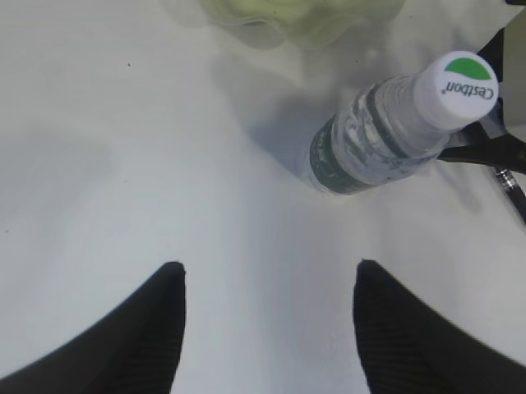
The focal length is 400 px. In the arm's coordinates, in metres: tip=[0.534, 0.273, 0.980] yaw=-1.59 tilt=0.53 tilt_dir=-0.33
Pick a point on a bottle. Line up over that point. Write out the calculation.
Bottle: pixel (400, 122)
Going straight down, the gripper lands at: (222, 257)
Gap right in the picture ≈ 0.078 m
Gap up in the picture ≈ 0.074 m
Picture right, in the arm's axes = (cos(yaw), sin(yaw)) = (cos(-1.59), sin(-1.59)) = (-0.019, -1.000)
Picture up, in the arm's axes = (-sin(yaw), cos(yaw)) = (1.000, -0.019)
Move = gap right * picture right + gap up * picture up = 0.078 * (-0.019, -1.000) + 0.074 * (1.000, -0.019) = (0.073, -0.079) m
Goal = tip + move = (0.534, 0.273) + (0.073, -0.079) = (0.607, 0.194) m
Distance to move = sqrt(0.073^2 + (-0.079)^2) = 0.108 m
Lined up already (within 0.02 m)? 0.108 >= 0.02, so no
